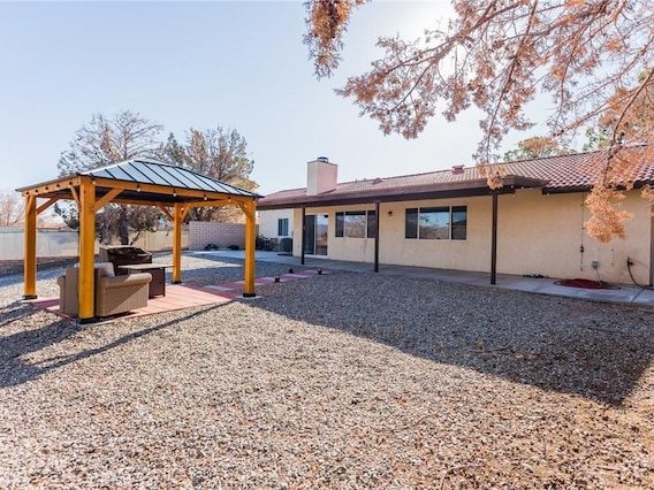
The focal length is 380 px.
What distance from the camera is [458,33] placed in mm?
4356

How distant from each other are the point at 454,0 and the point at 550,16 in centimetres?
116

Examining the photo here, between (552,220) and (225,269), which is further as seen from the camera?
(225,269)

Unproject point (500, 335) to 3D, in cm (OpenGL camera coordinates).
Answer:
(242, -126, -520)

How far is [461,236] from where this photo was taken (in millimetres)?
12246

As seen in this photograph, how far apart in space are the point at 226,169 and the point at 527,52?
24101mm

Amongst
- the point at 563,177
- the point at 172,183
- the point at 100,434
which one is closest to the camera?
the point at 100,434

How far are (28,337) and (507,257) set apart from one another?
11312 mm

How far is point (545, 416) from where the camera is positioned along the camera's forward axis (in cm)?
289

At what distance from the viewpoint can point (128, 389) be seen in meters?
3.51

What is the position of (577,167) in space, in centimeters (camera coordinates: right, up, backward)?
(701, 217, -1033)

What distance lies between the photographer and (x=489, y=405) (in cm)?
311

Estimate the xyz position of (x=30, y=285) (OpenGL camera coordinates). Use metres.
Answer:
(-5.77, -0.80, -7.65)

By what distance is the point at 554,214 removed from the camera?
1025 cm

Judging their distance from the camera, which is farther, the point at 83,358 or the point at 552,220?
the point at 552,220

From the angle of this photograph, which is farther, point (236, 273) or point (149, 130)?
point (149, 130)

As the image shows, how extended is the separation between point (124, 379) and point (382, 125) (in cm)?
429

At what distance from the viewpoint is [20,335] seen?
527 centimetres

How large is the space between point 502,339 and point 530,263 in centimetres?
687

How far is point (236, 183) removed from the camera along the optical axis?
27330 millimetres

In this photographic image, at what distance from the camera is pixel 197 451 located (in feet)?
8.21

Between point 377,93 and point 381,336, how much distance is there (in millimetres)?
3258

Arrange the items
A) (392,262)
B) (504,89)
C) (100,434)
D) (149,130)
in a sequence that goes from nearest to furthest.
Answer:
(100,434) → (504,89) → (392,262) → (149,130)
